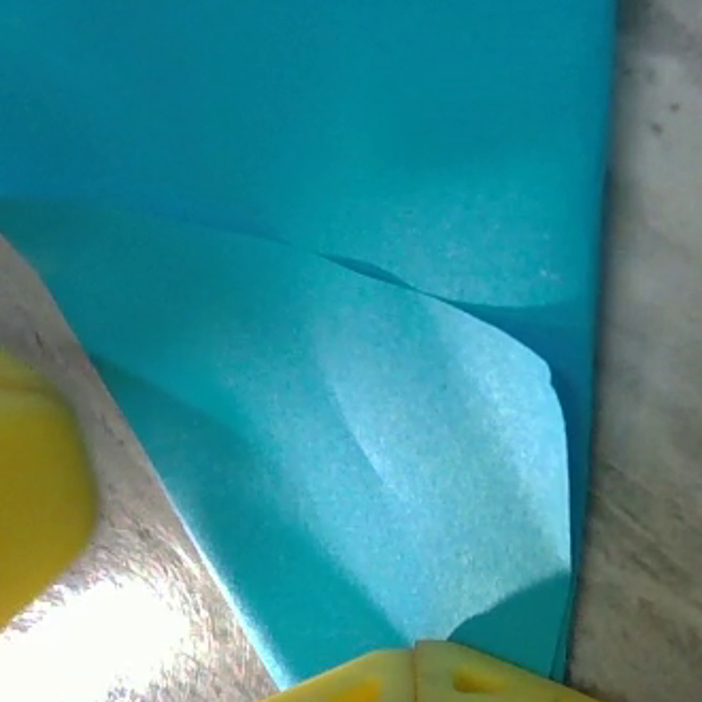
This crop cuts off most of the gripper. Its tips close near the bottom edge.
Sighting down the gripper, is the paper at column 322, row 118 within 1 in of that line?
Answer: No.
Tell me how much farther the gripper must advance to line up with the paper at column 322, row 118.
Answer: Around 1.6 cm to go.
